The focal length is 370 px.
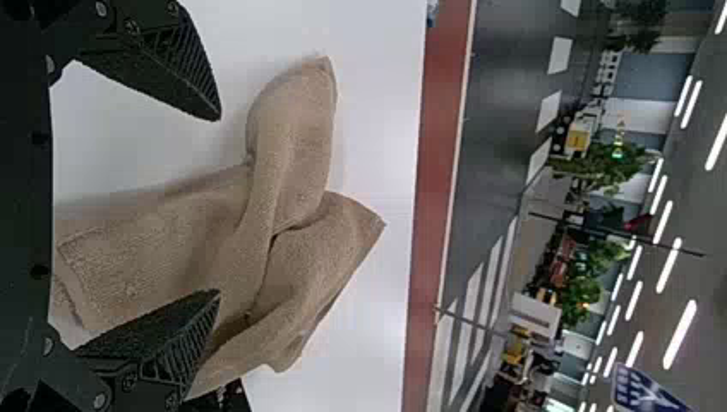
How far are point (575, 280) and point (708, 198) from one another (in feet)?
13.871

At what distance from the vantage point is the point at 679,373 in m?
5.312

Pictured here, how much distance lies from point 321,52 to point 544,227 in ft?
32.078

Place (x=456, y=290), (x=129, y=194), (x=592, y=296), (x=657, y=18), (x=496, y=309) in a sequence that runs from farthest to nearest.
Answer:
(x=657, y=18), (x=592, y=296), (x=496, y=309), (x=456, y=290), (x=129, y=194)

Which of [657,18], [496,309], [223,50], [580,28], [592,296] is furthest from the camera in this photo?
[657,18]

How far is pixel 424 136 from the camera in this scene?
2586 millimetres

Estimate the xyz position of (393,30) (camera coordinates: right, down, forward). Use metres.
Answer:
(0.040, -0.232, 0.492)

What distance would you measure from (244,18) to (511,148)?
201.54 inches

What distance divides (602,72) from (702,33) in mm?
2388

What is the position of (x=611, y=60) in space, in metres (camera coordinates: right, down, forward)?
(7.569, -4.388, 11.237)

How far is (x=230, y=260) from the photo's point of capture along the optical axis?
27.8cm

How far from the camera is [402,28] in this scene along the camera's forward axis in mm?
509

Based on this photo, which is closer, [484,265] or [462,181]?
[462,181]

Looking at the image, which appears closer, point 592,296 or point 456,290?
point 456,290

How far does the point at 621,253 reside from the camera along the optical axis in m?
9.931

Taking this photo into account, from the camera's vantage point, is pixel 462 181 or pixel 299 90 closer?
pixel 299 90

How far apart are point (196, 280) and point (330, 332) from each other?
28.8 cm

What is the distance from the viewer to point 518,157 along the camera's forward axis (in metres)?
5.412

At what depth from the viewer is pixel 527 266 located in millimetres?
8384

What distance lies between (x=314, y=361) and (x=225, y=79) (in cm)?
39.6

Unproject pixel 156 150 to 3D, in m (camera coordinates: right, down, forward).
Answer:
(-0.153, -0.040, 0.273)

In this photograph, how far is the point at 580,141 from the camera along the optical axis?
25.883ft

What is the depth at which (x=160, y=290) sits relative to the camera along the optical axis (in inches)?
11.08
